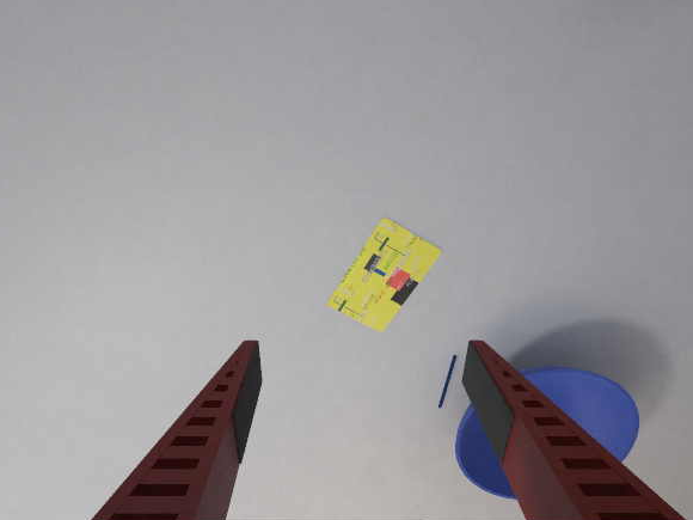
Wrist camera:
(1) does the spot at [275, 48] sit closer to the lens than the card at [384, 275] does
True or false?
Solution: true
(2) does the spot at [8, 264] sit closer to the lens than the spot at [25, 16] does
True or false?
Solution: false
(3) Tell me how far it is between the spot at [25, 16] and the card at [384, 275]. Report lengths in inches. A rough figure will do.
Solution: around 11 inches
